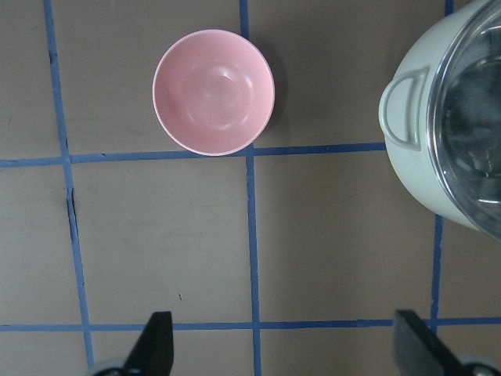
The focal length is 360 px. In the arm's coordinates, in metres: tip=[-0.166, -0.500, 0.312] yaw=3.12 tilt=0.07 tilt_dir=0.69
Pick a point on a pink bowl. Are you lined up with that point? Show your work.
Pink bowl: at (214, 89)
Where the gripper would land: (274, 197)
Offset right in the image: about -0.072 m
Offset up in the image: about 0.134 m
Image right, in the arm's axes = (cos(yaw), sin(yaw)) = (cos(3.12), sin(3.12)) = (-1.000, 0.022)
Image up, in the arm's axes = (-sin(yaw), cos(yaw)) = (-0.022, -1.000)
Move = offset right * image right + offset up * image up = -0.072 * (-1.000, 0.022) + 0.134 * (-0.022, -1.000) = (0.069, -0.136) m
Goal = tip + move = (-0.166, -0.500) + (0.069, -0.136) = (-0.097, -0.636) m
Distance to move = sqrt(0.069^2 + (-0.136)^2) = 0.153 m
Lined up (within 0.02 m)? 0.153 >= 0.02, so no
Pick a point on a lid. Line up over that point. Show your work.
Lid: at (465, 95)
Where the gripper would land: (274, 197)
Offset right in the image: about 0.214 m
Offset up in the image: about 0.121 m
Image right, in the arm's axes = (cos(yaw), sin(yaw)) = (cos(3.12), sin(3.12)) = (-1.000, 0.022)
Image up, in the arm's axes = (-sin(yaw), cos(yaw)) = (-0.022, -1.000)
Move = offset right * image right + offset up * image up = 0.214 * (-1.000, 0.022) + 0.121 * (-0.022, -1.000) = (-0.217, -0.116) m
Goal = tip + move = (-0.166, -0.500) + (-0.217, -0.116) = (-0.383, -0.616) m
Distance to move = sqrt((-0.217)^2 + (-0.116)^2) = 0.246 m
Lined up before the move (within 0.02 m)? 0.246 >= 0.02, so no
